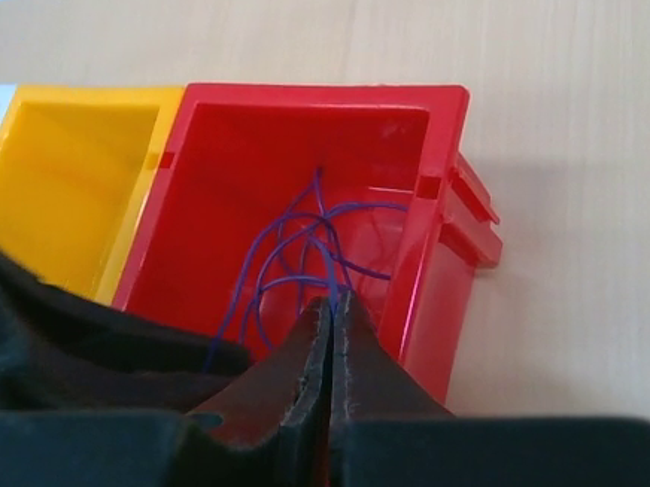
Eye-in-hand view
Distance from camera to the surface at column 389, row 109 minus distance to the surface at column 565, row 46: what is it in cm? -6.1 cm.
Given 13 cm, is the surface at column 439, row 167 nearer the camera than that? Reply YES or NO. NO.
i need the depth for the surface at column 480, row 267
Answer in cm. 23.2 cm.
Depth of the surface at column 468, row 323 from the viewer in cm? 23.3 cm.
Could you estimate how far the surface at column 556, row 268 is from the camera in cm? 22.3 cm.
